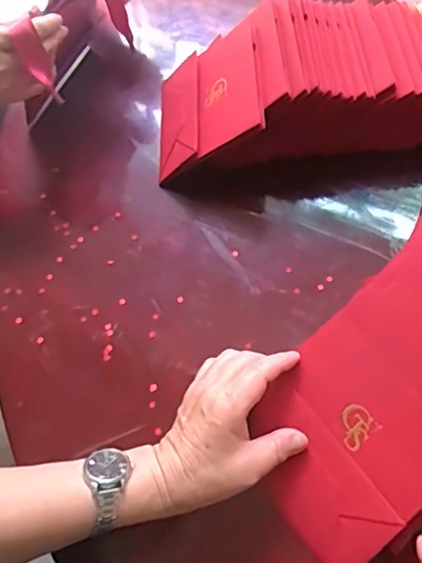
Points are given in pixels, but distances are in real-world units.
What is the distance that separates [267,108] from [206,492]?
325 mm

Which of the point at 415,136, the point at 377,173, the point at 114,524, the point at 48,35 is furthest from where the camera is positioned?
the point at 377,173

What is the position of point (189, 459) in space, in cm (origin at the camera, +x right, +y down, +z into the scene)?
(-1.3, 12.3, 38.8)

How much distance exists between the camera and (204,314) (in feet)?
1.61

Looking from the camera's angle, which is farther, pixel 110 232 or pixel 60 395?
pixel 110 232

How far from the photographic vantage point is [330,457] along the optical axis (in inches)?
16.11

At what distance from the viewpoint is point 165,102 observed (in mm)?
588

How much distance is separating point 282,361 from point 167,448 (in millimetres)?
107

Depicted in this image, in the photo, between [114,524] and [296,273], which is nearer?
[114,524]

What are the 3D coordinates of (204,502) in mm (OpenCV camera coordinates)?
(-2, 155, 394)

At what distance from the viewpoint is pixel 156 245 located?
1.719 feet

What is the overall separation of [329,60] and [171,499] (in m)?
0.40

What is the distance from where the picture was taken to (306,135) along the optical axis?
50.2 cm

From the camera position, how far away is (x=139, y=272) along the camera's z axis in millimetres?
512

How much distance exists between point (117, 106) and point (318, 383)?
0.51 metres

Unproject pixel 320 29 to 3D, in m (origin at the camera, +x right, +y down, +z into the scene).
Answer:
(0.113, -0.262, 0.500)

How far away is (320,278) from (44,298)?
0.26 meters

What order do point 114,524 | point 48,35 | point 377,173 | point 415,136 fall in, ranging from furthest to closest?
point 377,173, point 415,136, point 48,35, point 114,524

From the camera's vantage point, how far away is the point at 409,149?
540 mm

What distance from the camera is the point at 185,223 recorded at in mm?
528

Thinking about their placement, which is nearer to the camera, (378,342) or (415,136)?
(378,342)

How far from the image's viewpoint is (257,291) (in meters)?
0.49

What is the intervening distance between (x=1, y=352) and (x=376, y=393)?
33.1 cm
